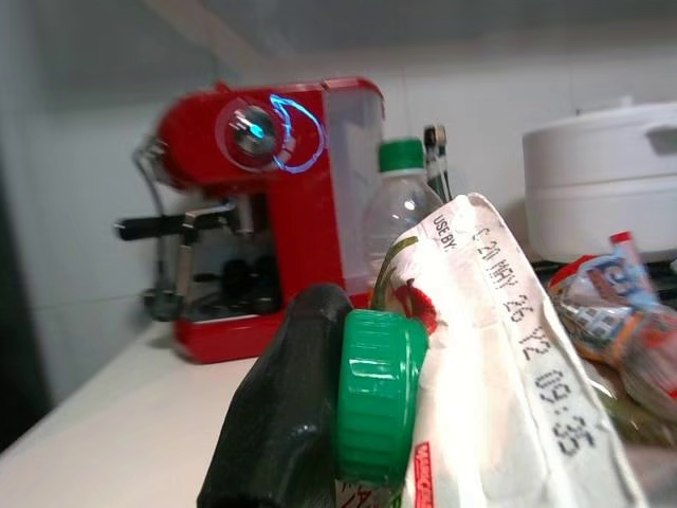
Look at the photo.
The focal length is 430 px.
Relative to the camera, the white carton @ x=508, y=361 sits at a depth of 6.2 centimeters.
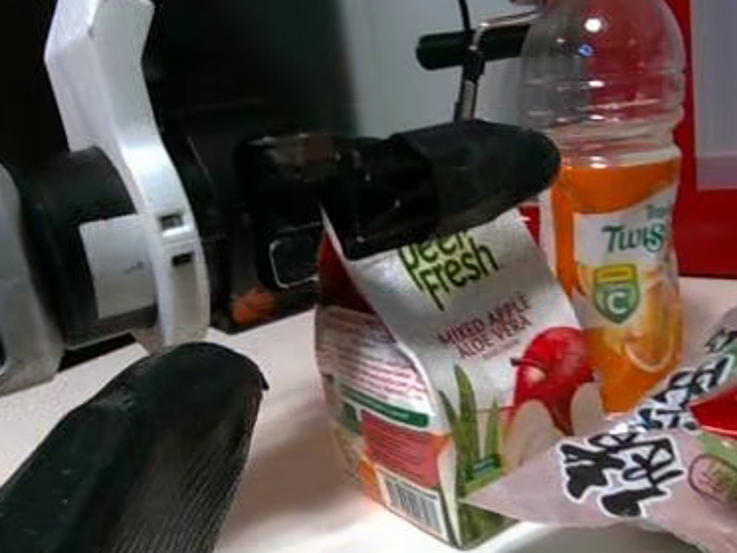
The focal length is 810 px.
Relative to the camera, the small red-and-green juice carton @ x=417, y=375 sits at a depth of 22.4 centimeters.
